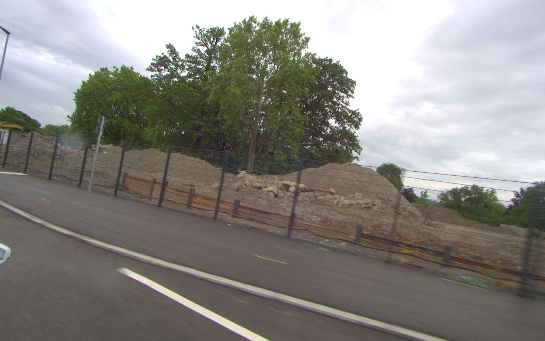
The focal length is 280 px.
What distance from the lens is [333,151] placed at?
147ft

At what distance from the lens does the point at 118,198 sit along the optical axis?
10452 mm

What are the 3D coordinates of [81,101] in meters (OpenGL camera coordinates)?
(-45.11, 17.46, -65.90)

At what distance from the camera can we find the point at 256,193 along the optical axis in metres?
23.0

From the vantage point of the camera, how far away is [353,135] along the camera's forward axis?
44770 mm

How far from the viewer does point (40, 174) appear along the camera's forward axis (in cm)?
1568

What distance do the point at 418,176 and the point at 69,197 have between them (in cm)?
1033

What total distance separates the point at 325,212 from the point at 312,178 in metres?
7.19

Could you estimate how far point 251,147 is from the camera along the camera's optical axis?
36421 millimetres

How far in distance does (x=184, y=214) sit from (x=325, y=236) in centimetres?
499

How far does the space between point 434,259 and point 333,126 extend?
121 feet

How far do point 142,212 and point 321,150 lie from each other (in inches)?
1827

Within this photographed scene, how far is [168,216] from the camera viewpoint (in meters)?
8.18

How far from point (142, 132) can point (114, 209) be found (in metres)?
73.9

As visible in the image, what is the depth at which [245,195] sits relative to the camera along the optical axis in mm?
23213

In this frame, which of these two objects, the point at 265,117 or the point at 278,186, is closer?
the point at 278,186

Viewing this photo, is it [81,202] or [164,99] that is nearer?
[81,202]

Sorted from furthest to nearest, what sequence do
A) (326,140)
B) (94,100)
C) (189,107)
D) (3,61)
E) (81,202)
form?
(94,100) → (326,140) → (189,107) → (3,61) → (81,202)

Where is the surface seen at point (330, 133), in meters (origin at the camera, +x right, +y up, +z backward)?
(9.62, 7.33, -47.58)

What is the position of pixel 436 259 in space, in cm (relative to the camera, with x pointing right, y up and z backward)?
(497, -238, -853)

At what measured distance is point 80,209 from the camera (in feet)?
23.9

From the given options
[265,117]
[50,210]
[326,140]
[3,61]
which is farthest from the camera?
[326,140]

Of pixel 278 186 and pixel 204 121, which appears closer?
pixel 278 186
